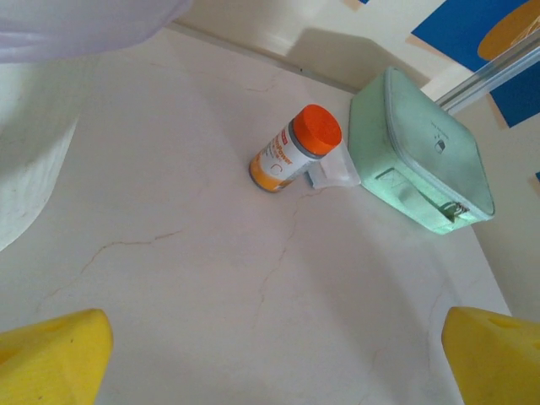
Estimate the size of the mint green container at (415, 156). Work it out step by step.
Physical size ≈ 29.5 cm
Edges: (351, 102), (486, 219)
Size in the image = √((486 - 351)² + (219 - 102)²) = 179 px
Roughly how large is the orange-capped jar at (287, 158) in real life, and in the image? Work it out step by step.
Physical size ≈ 11.4 cm
Edges: (260, 186), (332, 115)
Size in the image = √((332 - 260)² + (186 - 115)²) = 101 px
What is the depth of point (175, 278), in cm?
29.7
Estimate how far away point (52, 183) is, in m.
0.242
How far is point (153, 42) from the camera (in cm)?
40.4
